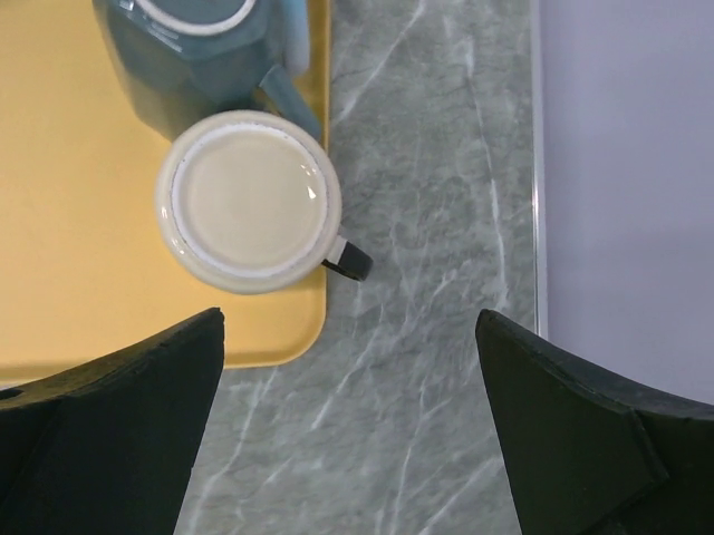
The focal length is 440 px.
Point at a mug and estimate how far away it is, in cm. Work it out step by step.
Location: (249, 197)
Opposite edges: (157, 213), (340, 190)
Span in pixels = sqrt((340 - 157)**2 + (213 - 190)**2) = 184 px
Real span ~ 8.0 cm
Depth = focal length * real span / span in pixels = 440 * 8.0 / 184 = 19.1 cm
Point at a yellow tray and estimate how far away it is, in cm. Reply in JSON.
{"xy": [93, 283], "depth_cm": 24.8}
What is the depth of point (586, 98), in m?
0.362
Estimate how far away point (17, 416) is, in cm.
6.2
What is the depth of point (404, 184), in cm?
31.6
